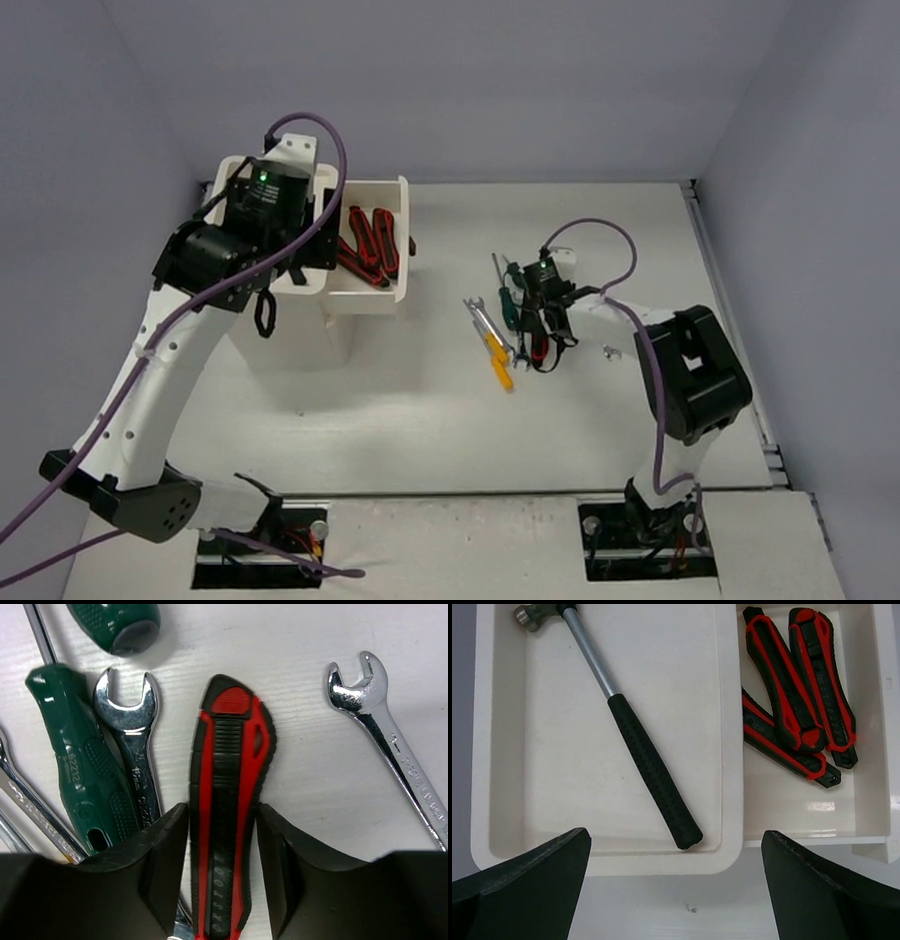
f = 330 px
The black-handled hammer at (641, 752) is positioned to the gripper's left.
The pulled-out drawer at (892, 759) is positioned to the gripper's right.
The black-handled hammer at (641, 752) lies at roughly 9.6 inches from the camera.
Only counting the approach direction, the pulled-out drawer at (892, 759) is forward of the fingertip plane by 3.8 inches.
